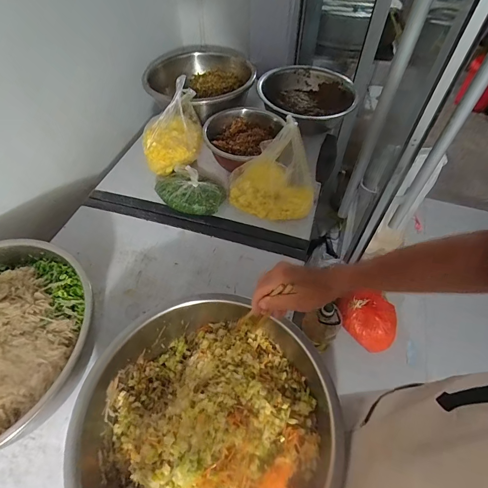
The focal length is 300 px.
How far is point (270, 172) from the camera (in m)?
0.71
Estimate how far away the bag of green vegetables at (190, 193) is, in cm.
84.4
